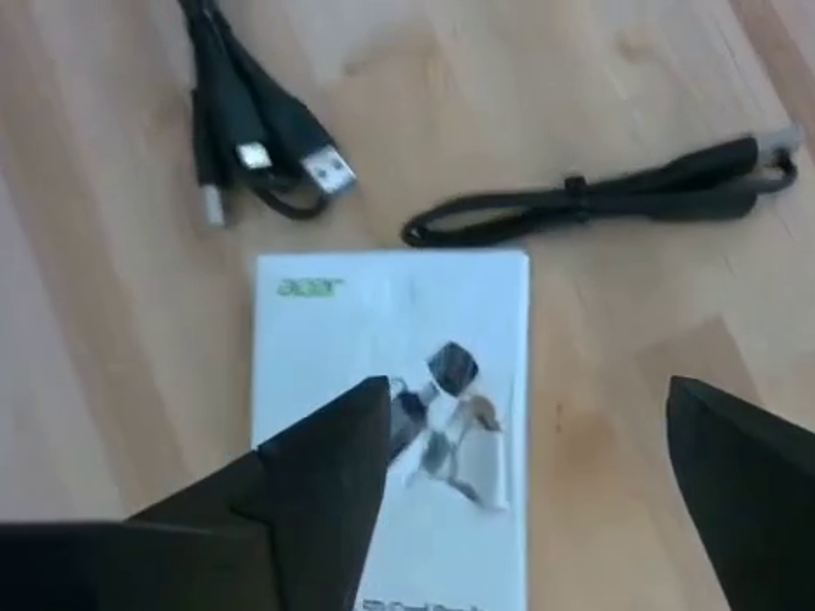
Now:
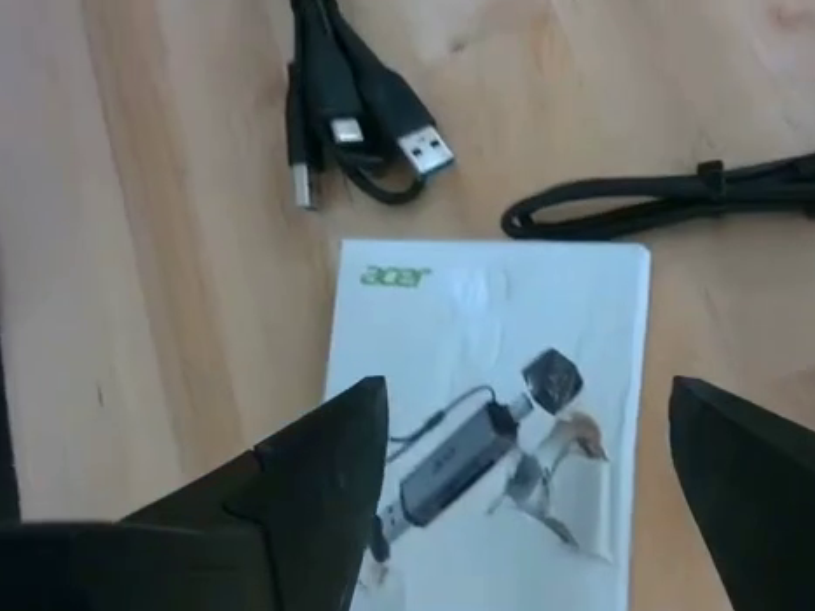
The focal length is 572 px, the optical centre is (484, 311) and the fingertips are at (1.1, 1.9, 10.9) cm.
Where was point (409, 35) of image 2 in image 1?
[304, 60]
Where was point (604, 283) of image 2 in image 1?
[491, 284]
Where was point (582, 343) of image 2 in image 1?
[475, 336]
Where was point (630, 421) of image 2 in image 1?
[519, 397]
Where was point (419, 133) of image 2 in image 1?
[322, 156]
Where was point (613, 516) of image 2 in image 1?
[509, 476]
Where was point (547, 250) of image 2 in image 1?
[441, 257]
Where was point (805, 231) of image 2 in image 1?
[649, 230]
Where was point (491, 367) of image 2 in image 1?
[400, 361]
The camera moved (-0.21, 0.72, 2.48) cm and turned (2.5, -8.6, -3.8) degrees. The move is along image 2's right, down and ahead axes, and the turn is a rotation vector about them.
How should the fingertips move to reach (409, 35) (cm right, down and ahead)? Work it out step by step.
In image 1: (304, 60)
Lens distortion: small
Without the rotation = (304, 60) rotated by (-2.5, 8.6, 3.8) degrees = (412, 89)
Parallax in y = 89 − 35 = 54 px
Pixels from centre = 89 − 311 = -222 px
Depth = (focal length × move down − pixels from centre × move ahead) ÷ parallax = (572 × 0.72 − (-222) × 2.48) ÷ 54 = (411.84 − (-550.56)) ÷ 54 = 962.4 ÷ 54 = 17.8 cm
Right of the camera = (x − centre x) × depth ÷ focal length = (409 − 484) × 17.8 ÷ 572 = -2.3 cm
Down from the camera = (y − centre y) × depth ÷ focal length = (35 − 311) × 17.8 ÷ 572 = -8.6 cm
From the fingertips = (right, down, depth) − fingertips = (-2.3, -8.6, 17.8) − (1.1, 1.9, 10.9) = (-3.4, -10.5, 6.9) cm
Is that point where the fingertips would close? no
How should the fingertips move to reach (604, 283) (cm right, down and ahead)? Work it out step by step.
In image 1: (491, 284)
Lens distortion: small
Without the rotation = (491, 284) rotated by (-2.5, 8.6, 3.8) degrees = (579, 312)
Parallax in y = 312 − 283 = 29 px
Pixels from centre = 312 − 311 = 1 px
Depth = (focal length × move down − pixels from centre × move ahead) ÷ parallax = (572 × 0.72 − 1 × 2.48) ÷ 29 = (411.84 − 2.48) ÷ 29 = 409.36 ÷ 29 = 14.1 cm
Right of the camera = (x − centre x) × depth ÷ focal length = (604 − 484) × 14.1 ÷ 572 = 3.0 cm
Down from the camera = (y − centre y) × depth ÷ focal length = (283 − 311) × 14.1 ÷ 572 = -0.7 cm
From the fingertips = (right, down, depth) − fingertips = (3.0, -0.7, 14.1) − (1.1, 1.9, 10.9) = (1.9, -2.6, 3.2) cm
Is that point where the fingertips would close? no
